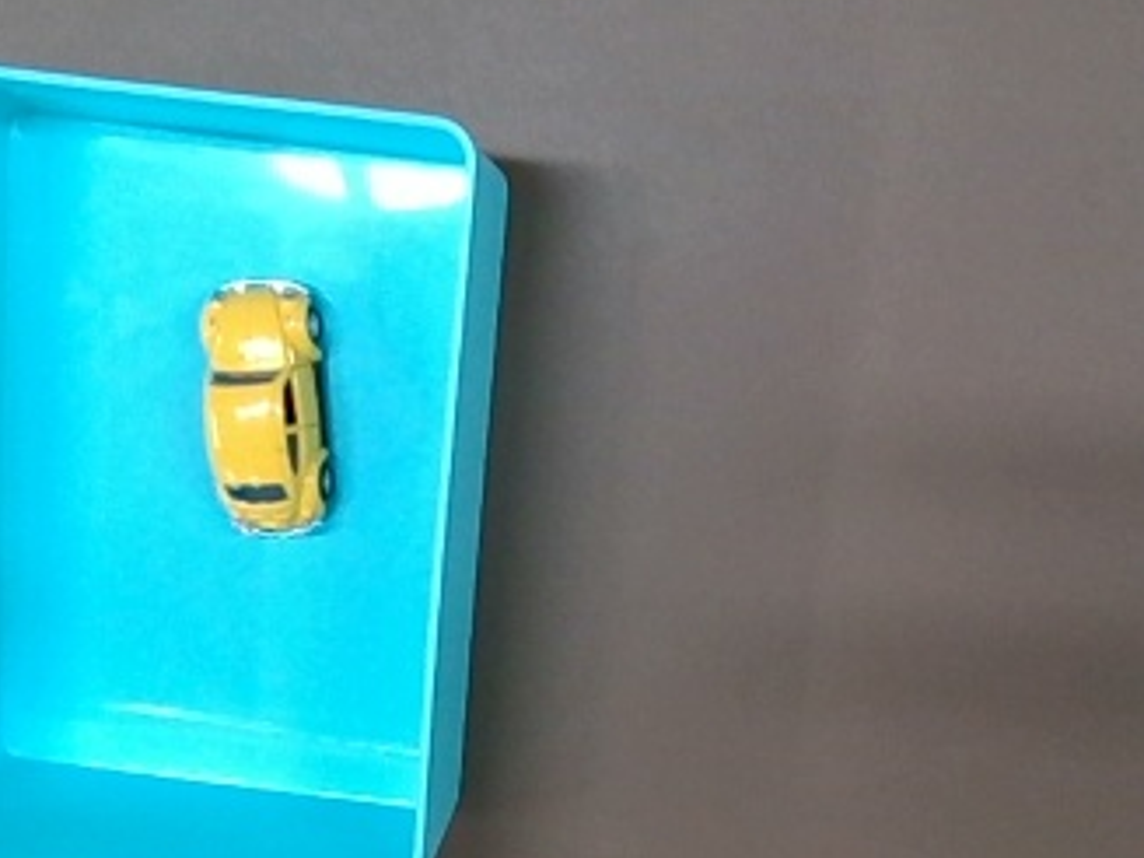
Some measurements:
[request] What's the z-distance of the yellow beetle car located at (260, 327) from the camera?
Options: 57.8 cm | 15.6 cm | 30.0 cm | 111.5 cm
[reply] 57.8 cm
[request] From end to end, how long is the yellow beetle car located at (260, 327)?
Options: 10.7 cm | 19.4 cm
[reply] 10.7 cm
[request] How wide is the yellow beetle car located at (260, 327) where the fingers would close on it?
Options: 13.3 cm | 7.9 cm | 4.7 cm | 22.4 cm
[reply] 4.7 cm
[request] How far into the scene is the teal bin located at (106, 695), counting from the camera?
Options: 19.2 cm | 63.7 cm | 42.7 cm | 28.6 cm
[reply] 63.7 cm
